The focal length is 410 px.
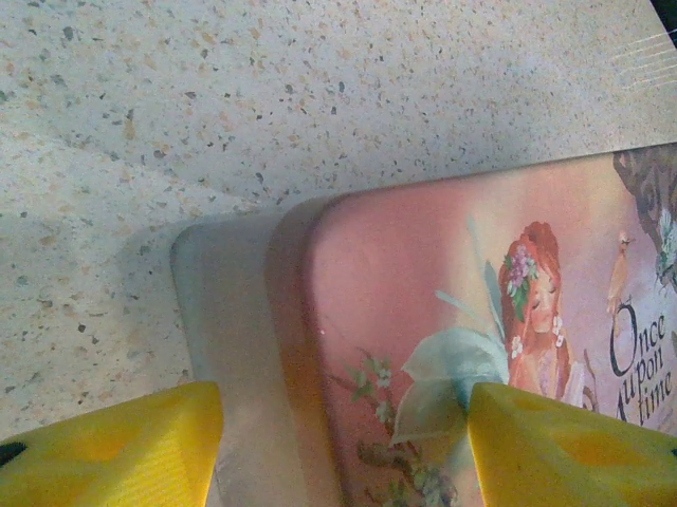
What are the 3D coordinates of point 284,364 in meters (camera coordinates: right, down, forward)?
(-0.011, 0.023, 0.083)

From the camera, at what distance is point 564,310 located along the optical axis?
0.405ft

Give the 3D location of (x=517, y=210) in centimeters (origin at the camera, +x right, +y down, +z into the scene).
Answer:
(4.8, -1.1, 10.9)

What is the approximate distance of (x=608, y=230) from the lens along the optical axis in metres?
0.142

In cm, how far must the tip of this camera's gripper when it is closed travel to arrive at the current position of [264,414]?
1.9

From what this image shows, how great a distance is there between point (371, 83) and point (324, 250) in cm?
13.8

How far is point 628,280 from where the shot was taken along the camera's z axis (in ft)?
0.504

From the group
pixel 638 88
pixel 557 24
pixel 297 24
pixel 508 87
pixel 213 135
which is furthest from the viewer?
pixel 638 88

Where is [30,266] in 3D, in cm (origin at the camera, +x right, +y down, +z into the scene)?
(-8.5, 0.4, 11.2)

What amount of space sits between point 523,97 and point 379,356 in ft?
0.822

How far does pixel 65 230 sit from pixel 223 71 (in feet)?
0.245

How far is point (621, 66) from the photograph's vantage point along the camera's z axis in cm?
37.1

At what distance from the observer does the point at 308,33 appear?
0.166m

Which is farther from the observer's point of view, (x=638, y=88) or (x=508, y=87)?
(x=638, y=88)

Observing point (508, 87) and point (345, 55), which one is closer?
point (345, 55)

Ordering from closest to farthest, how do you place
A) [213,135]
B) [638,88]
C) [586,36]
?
[213,135]
[586,36]
[638,88]

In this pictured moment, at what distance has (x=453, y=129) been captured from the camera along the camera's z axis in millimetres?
223

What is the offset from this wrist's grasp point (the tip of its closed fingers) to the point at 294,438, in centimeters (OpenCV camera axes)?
(-1.0, 0.5, -0.7)

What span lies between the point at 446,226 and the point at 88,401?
0.114 m

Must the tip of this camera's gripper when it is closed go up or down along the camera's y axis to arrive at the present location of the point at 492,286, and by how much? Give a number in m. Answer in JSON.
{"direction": "up", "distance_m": 0.026}

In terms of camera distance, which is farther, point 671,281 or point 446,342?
point 671,281

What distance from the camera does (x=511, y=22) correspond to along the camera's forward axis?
0.258 m

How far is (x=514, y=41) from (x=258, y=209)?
0.214m

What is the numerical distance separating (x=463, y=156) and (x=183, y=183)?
0.155m

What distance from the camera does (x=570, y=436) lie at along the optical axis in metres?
0.069

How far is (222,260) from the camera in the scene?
0.104 meters

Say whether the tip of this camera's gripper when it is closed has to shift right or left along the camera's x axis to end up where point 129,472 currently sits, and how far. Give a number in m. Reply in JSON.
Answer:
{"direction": "left", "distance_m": 0.030}
